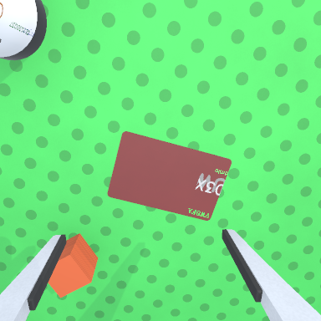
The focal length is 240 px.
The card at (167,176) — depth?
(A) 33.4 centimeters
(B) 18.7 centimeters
B

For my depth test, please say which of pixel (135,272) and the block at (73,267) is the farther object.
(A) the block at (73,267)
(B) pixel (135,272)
B

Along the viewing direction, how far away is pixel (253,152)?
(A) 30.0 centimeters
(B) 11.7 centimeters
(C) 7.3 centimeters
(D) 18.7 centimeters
D

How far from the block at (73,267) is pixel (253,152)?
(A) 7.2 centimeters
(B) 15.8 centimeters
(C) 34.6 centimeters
B

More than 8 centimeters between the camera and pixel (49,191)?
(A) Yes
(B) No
A

